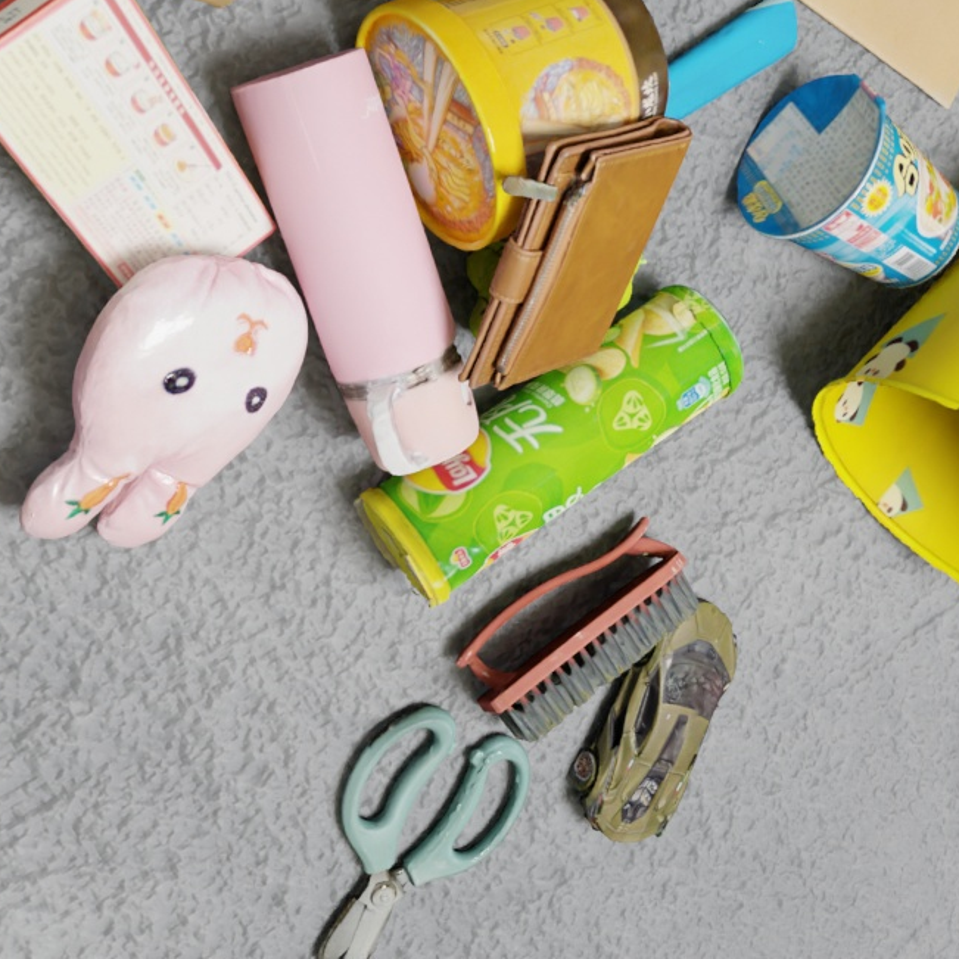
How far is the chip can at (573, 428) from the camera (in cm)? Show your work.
Edges: (387, 558), (722, 315)
Actual span across the view ≈ 22.3 cm
Span in pixels = √((722 - 387)² + (558 - 315)²) = 414 px
Focal length ≈ 1350 px
Depth = focal length · actual span / span in pixels = 1350 · 22.3 / 414 = 72.7 cm
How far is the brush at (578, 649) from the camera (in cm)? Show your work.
Edges: (480, 707), (679, 551)
Actual span across the view ≈ 14.6 cm
Span in pixels = √((679 - 480)² + (707 - 551)²) = 253 px
Depth = focal length · actual span / span in pixels = 1350 · 14.6 / 253 = 77.9 cm
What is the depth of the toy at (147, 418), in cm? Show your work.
Edges: (230, 256), (120, 548)
Actual span across the view ≈ 14.5 cm
Span in pixels = √((230 - 120)² + (548 - 256)²) = 312 px
Depth = focal length · actual span / span in pixels = 1350 · 14.5 / 312 = 62.7 cm
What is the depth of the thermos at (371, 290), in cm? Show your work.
Edges: (295, 66), (430, 468)
Actual span across the view ≈ 20.2 cm
Span in pixels = √((430 - 295)² + (468 - 66)²) = 424 px
Depth = focal length · actual span / span in pixels = 1350 · 20.2 / 424 = 64.3 cm
